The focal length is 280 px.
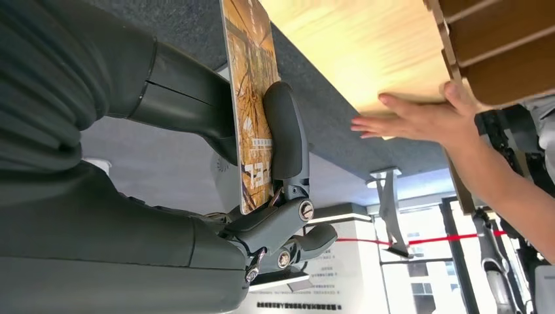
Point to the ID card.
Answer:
[252,98]

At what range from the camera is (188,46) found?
1.319 metres

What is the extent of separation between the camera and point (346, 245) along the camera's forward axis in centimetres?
569.4

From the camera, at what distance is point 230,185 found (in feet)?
4.153

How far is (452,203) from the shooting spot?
5.610 m

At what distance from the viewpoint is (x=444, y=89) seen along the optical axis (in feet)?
1.276

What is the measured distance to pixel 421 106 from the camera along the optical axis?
1.369 feet
